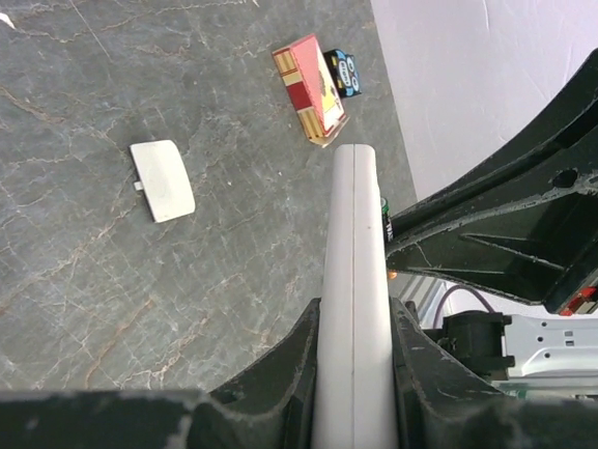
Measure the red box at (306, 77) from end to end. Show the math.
Actual span ≈ 9.9 cm
Endpoints: (292, 43), (333, 138)
Span in pixels = √((333 − 292)² + (138 − 43)²) = 103 px
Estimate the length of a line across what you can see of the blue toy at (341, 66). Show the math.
Actual span ≈ 5.6 cm
Endpoints: (336, 49), (352, 97)
Span in pixels = √((352 − 336)² + (97 − 49)²) = 51 px
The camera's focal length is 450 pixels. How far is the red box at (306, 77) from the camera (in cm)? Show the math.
Distance = focal length × actual span / span in pixels = 450 × 9.9 / 103 = 43.3 cm
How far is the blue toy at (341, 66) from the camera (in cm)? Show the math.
Distance = focal length × actual span / span in pixels = 450 × 5.6 / 51 = 49.4 cm
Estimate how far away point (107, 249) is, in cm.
24.6
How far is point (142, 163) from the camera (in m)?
0.271
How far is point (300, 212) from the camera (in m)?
0.433
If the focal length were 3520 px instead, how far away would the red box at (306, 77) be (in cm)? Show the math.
Distance = focal length × actual span / span in pixels = 3520 × 9.9 / 103 = 338.3 cm
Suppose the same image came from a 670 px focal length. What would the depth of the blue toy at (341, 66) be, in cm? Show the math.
Distance = focal length × actual span / span in pixels = 670 × 5.6 / 51 = 73.6 cm
